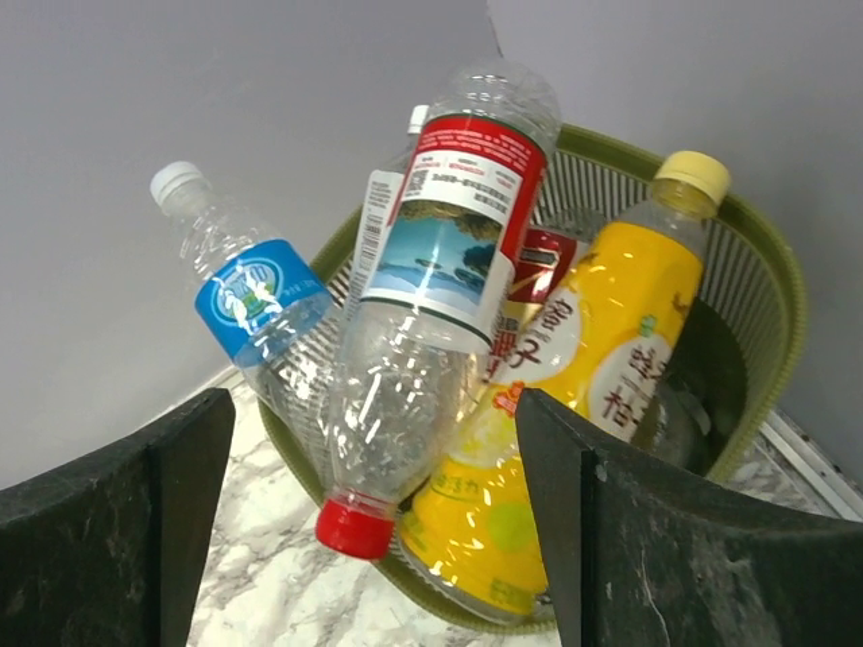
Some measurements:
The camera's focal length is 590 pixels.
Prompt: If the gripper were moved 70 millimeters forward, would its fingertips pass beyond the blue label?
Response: No

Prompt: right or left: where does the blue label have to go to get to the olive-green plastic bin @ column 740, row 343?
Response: Right

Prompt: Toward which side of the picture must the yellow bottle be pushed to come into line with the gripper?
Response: Left

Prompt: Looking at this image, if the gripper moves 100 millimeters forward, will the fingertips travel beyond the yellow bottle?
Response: Yes

